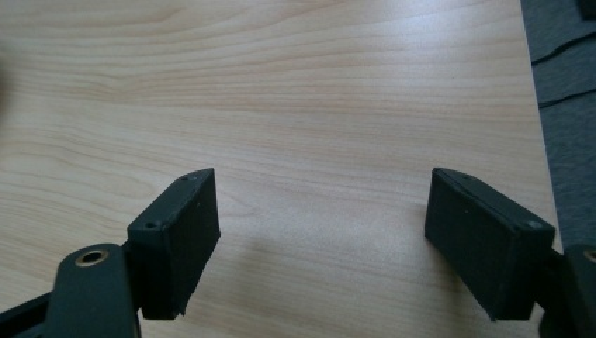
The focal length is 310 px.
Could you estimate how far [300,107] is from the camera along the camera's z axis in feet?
0.47

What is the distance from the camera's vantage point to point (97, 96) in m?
0.18

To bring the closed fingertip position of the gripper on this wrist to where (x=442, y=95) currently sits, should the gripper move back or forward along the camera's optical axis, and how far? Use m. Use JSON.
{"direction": "forward", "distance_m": 0.020}

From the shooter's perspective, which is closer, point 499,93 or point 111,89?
point 499,93

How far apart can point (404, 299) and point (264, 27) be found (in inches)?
6.23

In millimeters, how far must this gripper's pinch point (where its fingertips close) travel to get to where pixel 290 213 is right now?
17

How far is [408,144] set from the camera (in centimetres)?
12.3

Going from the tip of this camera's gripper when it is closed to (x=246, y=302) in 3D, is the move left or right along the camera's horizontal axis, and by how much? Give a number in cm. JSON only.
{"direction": "left", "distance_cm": 2.6}

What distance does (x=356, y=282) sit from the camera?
10.2 centimetres

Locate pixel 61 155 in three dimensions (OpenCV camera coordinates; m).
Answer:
(-0.123, -0.007, 0.158)

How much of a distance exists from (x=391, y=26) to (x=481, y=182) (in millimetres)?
112

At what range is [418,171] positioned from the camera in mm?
117

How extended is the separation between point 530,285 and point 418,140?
0.232ft

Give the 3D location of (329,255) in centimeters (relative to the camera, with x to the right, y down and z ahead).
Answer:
(1.1, 3.1, 10.7)

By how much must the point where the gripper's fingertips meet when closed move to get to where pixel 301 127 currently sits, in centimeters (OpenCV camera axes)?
(-0.7, -2.5, 2.5)

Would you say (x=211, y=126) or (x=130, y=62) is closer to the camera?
(x=211, y=126)

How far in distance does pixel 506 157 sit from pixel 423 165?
0.03 metres

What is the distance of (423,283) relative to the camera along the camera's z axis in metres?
0.10

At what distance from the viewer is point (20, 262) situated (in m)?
0.13

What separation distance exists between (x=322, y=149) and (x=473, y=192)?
6.7 centimetres

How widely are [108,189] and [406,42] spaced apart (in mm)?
160

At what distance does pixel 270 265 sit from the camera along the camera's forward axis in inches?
4.32

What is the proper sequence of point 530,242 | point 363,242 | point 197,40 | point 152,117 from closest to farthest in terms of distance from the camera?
point 530,242, point 363,242, point 152,117, point 197,40

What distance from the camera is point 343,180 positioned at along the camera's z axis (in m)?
0.12

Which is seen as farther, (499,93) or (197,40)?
(197,40)

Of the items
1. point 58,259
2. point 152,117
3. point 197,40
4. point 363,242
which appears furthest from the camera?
point 197,40

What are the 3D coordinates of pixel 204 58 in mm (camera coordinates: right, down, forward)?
(-53, -63, 175)
